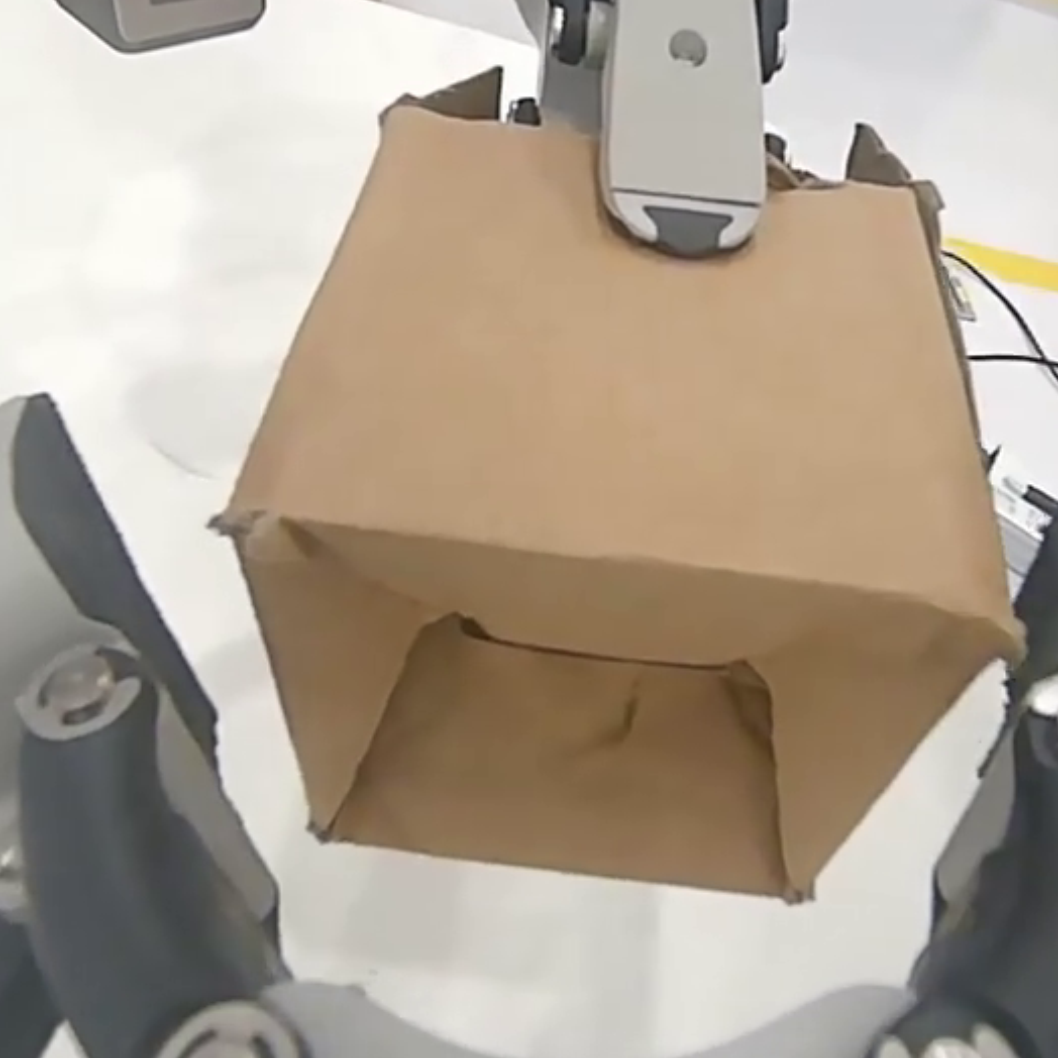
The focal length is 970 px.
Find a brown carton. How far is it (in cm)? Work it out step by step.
Position in the image: (618, 556)
Edge pixels: (255, 442), (998, 539)
Apparent size = √((998 − 255)² + (539 − 442)²) = 749 px
Real size ≈ 7.8 cm
Depth = focal length × real size / apparent size = 970 × 7.8 / 749 = 10.1 cm
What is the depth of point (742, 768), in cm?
14.3
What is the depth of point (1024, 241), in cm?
197.2
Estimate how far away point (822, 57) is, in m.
2.278
